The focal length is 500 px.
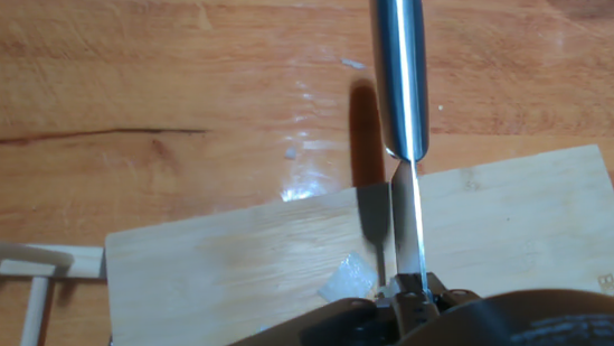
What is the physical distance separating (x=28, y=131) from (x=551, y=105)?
376mm

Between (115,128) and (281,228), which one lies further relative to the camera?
(115,128)

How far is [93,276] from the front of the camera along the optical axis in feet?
1.05

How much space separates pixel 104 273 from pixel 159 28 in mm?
184

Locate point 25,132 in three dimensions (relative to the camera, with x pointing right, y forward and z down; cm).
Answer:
(-19.7, 36.6, -2.8)

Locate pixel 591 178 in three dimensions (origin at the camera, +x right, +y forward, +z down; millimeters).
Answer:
(190, 332, 4)

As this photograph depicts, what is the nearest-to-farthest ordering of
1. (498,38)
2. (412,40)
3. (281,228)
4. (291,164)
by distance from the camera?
(412,40), (281,228), (291,164), (498,38)

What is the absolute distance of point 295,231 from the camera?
325 mm

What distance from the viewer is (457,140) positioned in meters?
0.36

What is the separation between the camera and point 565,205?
0.33m

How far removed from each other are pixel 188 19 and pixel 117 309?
0.21 meters

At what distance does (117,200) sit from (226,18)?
6.18 inches

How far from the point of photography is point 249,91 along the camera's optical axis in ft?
1.22

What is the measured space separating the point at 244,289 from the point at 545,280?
18.9 centimetres

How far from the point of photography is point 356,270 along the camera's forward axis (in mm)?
317

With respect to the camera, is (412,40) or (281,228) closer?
(412,40)

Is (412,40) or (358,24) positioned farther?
(358,24)

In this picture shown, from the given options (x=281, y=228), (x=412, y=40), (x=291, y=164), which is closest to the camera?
(x=412, y=40)

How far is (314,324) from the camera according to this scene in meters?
0.13

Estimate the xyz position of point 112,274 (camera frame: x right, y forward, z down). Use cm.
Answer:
(-12.0, 31.9, 6.3)

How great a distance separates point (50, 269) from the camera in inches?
12.57

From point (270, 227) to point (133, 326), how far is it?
0.10 metres

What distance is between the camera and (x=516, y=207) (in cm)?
32.7
